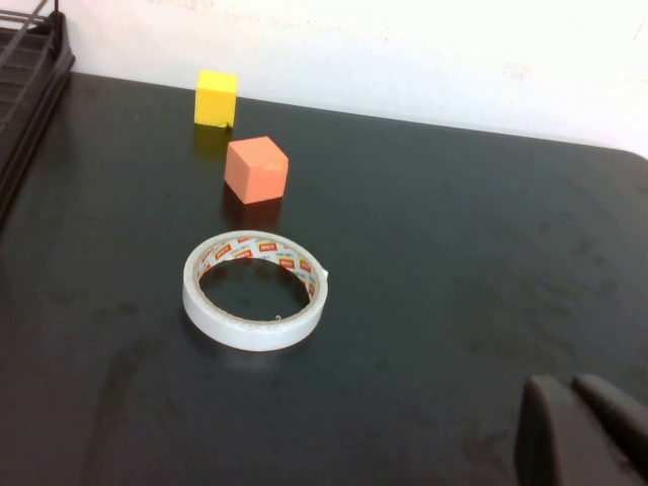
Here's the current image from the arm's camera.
The direct distance between the surface at (515,64) and the surface at (478,213) works out to 214 millimetres.
Relative to the camera, the surface at (78,264) sits at a depth of 410 millimetres.
The estimated depth of the surface at (164,316) from the camera is 394 millimetres.
From the viewpoint, the surface at (629,381) is farther than the surface at (252,360) by approximately 71 millimetres.
Comparing how far the surface at (515,64) and the surface at (566,351) are from the camera, the nearer is the surface at (566,351).
